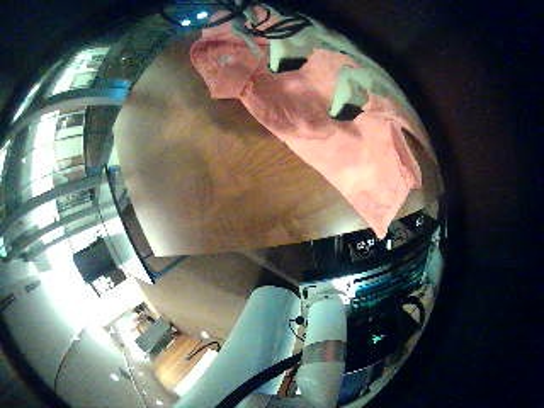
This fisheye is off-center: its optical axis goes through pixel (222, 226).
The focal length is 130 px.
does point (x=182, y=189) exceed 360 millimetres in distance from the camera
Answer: No
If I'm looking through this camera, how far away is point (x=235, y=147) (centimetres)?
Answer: 18 centimetres
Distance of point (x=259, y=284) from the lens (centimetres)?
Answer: 124 centimetres
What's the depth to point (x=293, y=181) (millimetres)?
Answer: 155 millimetres
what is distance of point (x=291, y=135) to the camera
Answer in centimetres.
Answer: 12 centimetres
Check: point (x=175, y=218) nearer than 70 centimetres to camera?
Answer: Yes
